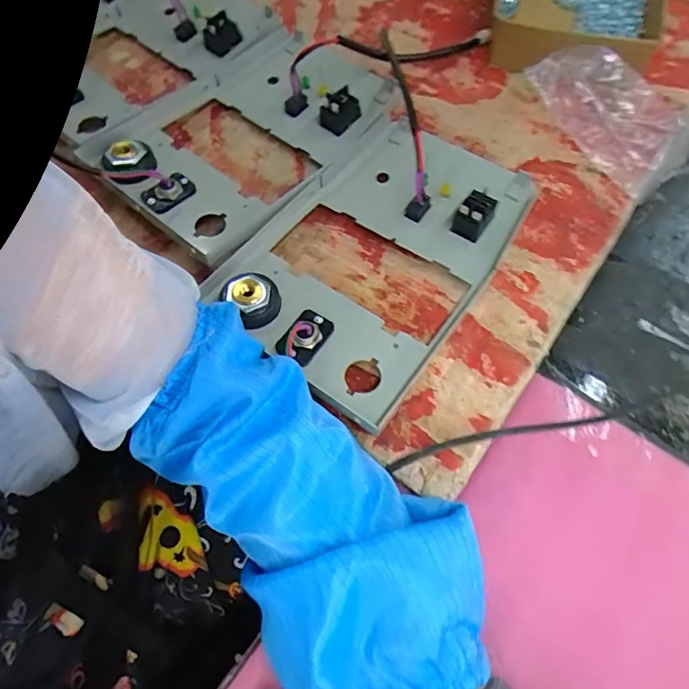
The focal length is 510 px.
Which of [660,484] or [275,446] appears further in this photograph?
[660,484]

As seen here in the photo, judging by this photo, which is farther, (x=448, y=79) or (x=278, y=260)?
(x=448, y=79)

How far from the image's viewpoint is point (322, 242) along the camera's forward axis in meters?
0.385

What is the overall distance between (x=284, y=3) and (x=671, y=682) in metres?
0.608

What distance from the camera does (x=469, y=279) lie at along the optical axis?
359 millimetres

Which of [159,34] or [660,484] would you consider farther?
[159,34]

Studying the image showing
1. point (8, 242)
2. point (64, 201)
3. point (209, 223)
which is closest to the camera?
point (8, 242)

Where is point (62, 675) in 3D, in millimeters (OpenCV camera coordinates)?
(-219, 257, 397)

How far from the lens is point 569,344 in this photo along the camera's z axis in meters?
0.357

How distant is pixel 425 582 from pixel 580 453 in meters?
0.149

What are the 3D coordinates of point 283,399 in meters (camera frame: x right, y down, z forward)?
(-0.033, 0.030, 0.280)

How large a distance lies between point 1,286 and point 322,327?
175mm

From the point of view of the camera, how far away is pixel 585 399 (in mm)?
337

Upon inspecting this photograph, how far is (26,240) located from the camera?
211 millimetres

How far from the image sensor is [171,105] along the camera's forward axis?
0.445m

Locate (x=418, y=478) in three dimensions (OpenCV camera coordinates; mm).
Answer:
(45, 81, 312)

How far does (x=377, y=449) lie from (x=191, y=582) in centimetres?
25.2

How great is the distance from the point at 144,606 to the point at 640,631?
0.385m

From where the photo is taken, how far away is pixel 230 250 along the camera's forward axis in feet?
1.193

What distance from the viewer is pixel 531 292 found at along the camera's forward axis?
0.360 metres

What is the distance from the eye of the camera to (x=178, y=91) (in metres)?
0.457

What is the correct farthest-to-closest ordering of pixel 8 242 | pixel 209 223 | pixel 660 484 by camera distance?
pixel 209 223
pixel 660 484
pixel 8 242

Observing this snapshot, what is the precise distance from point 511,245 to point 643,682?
0.900 feet
